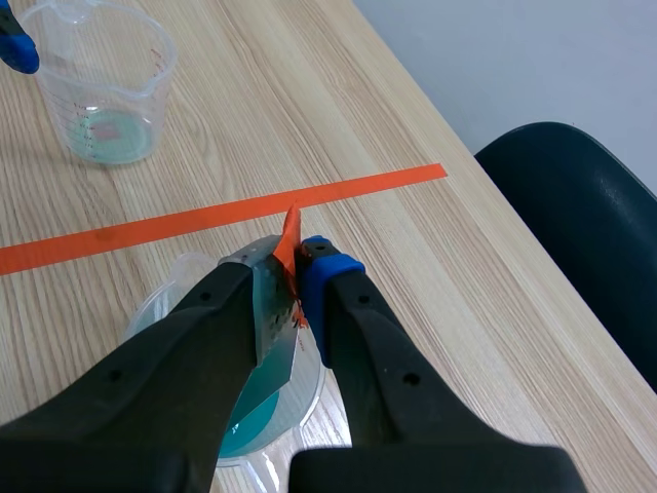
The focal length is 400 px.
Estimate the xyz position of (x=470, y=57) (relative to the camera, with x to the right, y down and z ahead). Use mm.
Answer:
(307, -423, 900)

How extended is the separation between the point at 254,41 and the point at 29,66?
330mm

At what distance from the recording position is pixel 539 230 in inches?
19.24

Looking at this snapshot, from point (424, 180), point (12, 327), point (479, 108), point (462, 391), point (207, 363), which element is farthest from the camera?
point (479, 108)

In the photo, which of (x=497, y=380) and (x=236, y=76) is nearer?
(x=497, y=380)

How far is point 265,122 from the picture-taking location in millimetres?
402

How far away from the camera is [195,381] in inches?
3.09

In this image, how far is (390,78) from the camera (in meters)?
0.530

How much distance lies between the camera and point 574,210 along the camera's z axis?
18.57 inches

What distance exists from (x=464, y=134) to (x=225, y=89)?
0.810 metres

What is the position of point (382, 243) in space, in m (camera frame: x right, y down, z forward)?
(0.044, 0.000, 0.373)

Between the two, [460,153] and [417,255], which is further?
[460,153]

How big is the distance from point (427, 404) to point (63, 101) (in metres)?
0.287

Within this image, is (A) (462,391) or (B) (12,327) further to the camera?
(A) (462,391)

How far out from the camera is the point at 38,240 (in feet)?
0.869

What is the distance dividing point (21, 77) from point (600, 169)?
592 millimetres

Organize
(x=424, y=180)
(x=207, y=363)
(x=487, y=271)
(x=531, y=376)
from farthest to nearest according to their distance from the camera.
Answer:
1. (x=424, y=180)
2. (x=487, y=271)
3. (x=531, y=376)
4. (x=207, y=363)

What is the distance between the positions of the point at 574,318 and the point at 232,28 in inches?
19.59

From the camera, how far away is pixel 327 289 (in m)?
0.104

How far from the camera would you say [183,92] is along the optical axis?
0.384 metres

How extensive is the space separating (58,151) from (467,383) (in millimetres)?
371

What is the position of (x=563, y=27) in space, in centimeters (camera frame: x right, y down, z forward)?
(47.2, -44.9, 82.0)

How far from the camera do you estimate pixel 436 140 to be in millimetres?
493
